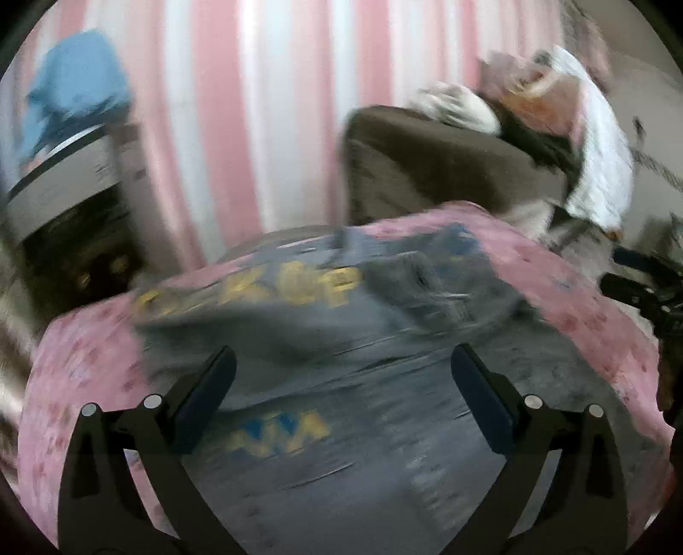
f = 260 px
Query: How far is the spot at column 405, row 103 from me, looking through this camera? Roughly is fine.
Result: Roughly 83 centimeters from the viewpoint.
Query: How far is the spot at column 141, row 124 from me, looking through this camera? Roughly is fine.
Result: Roughly 51 centimeters from the viewpoint.
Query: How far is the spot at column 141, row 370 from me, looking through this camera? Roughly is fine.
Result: Roughly 24 centimeters from the viewpoint.
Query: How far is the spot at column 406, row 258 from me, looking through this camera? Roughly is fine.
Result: Roughly 28 centimeters from the viewpoint.
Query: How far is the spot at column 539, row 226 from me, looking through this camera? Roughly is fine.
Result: Roughly 82 centimeters from the viewpoint.
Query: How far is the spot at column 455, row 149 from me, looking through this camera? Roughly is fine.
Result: Roughly 50 centimeters from the viewpoint.
